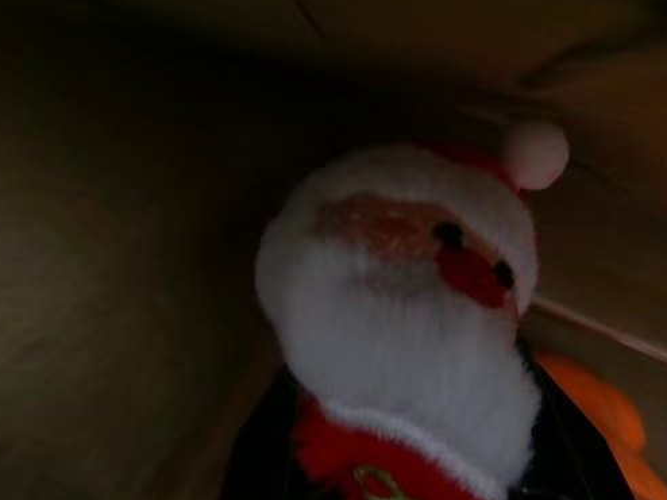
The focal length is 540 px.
1. How far away does the spot at pixel <315, 404> sit from the point where this was shot? No need to be exact.
Somewhere near 7 cm.
2. Is a red-and-white plush in the frame?
Yes.
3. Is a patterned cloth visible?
No.
4. depth of the spot at pixel <340, 275>
No need to be exact.
Roughly 7 cm from the viewpoint.
